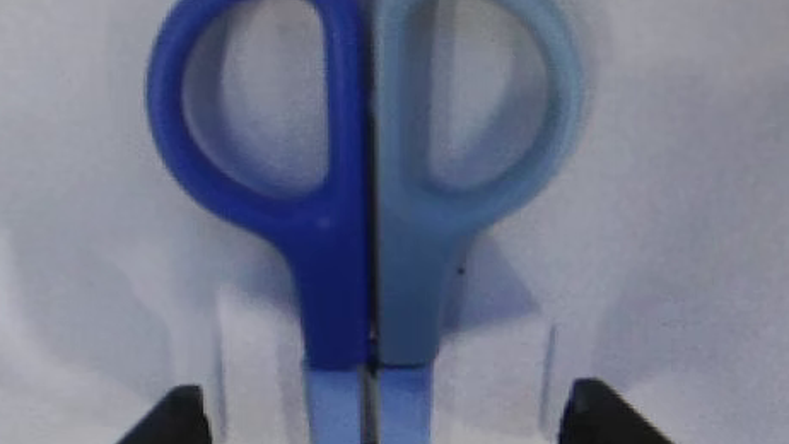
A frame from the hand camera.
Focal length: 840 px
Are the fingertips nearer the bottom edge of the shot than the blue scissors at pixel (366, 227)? yes
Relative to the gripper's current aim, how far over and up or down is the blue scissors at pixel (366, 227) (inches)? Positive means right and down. (-0.1, -1.1)
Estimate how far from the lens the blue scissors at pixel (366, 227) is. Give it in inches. 4.3
